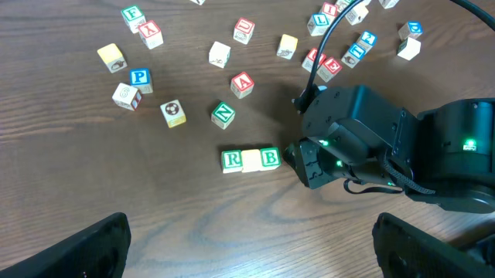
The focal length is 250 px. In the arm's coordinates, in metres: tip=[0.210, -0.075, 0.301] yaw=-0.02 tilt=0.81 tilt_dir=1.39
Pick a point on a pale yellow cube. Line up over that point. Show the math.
Pale yellow cube: pixel (251, 155)
Where the gripper would land: (213, 227)
Error right in the image ≈ 0.050 m
Error up in the image ≈ 0.105 m
Image right, in the arm's axes = (cos(yaw), sin(yaw)) = (cos(-0.02), sin(-0.02)) = (1.000, -0.020)
Image up, in the arm's axes = (-sin(yaw), cos(yaw)) = (0.020, 1.000)
Move = error right · image right + error up · image up = 0.050 · (1.000, -0.020) + 0.105 · (0.020, 1.000) = (0.052, 0.104) m
Goal = tip + move = (0.210, -0.075) + (0.052, 0.104) = (0.262, 0.029) m
Length of the move = √(0.052² + 0.104²) = 0.116 m
Lined up already (within 0.02 m)? 0.116 ≥ 0.02, so no
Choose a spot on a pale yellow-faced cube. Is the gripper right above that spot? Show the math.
Pale yellow-faced cube: pixel (288, 45)
Where the gripper would land: (213, 227)
Error right in the image ≈ 0.118 m
Error up in the image ≈ 0.327 m
Image right, in the arm's axes = (cos(yaw), sin(yaw)) = (cos(-0.02), sin(-0.02)) = (1.000, -0.020)
Image up, in the arm's axes = (-sin(yaw), cos(yaw)) = (0.020, 1.000)
Move = error right · image right + error up · image up = 0.118 · (1.000, -0.020) + 0.327 · (0.020, 1.000) = (0.125, 0.325) m
Goal = tip + move = (0.210, -0.075) + (0.125, 0.325) = (0.335, 0.250) m
Length of the move = √(0.125² + 0.325²) = 0.348 m
Lined up (within 0.02 m)? 0.348 ≥ 0.02, so no
